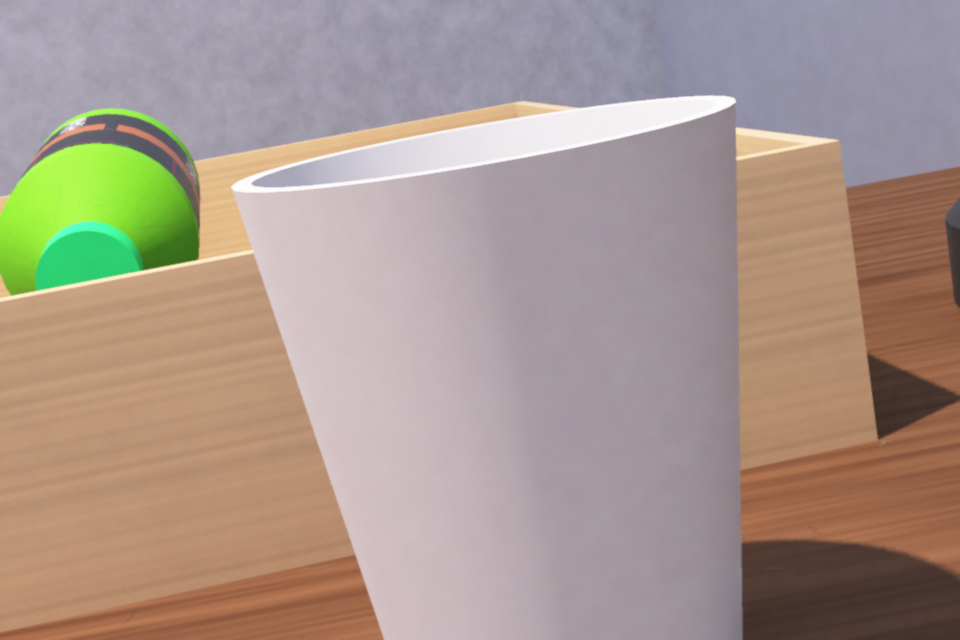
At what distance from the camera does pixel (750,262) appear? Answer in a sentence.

It's about 37.1 cm away.

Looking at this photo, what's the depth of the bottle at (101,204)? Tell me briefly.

Approximately 46.7 cm.

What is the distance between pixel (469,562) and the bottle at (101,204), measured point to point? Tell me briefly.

Estimated: 26.9 cm.

